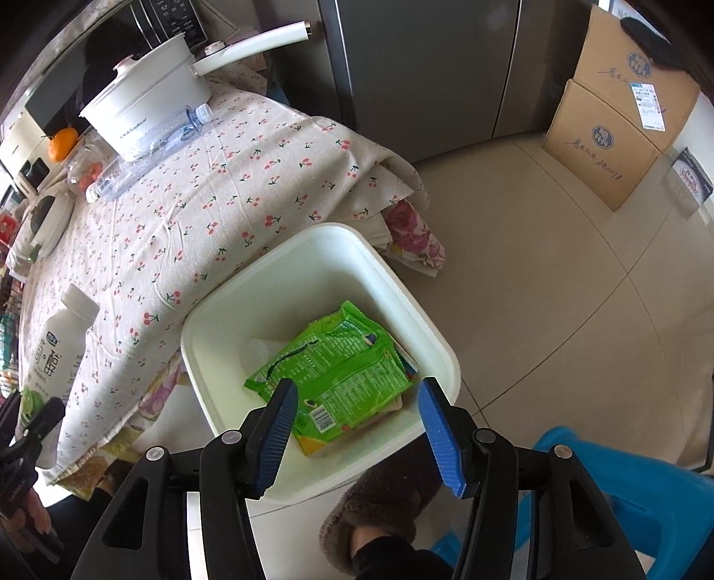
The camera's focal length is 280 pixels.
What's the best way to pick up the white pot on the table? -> Grip its long handle and keep it level.
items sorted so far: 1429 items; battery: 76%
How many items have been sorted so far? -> 1429 items
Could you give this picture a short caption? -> Gripper above a white bin in a kitchen
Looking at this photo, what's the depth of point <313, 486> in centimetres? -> 19.5 cm.
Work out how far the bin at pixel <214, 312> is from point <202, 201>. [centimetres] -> 12.2 cm.
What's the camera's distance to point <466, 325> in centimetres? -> 48.4 cm.
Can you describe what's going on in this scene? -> A black gripper with blue pads is held over a white plastic bin that has a green package inside. Beside it is a table with a cherry-patterned cloth, holding a white pot and a clear plastic bottle. Cardboard boxes stand on the tiled floor, and someone's slippered foot shows near the bottom.
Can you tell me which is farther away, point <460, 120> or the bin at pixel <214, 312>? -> Point <460, 120>.
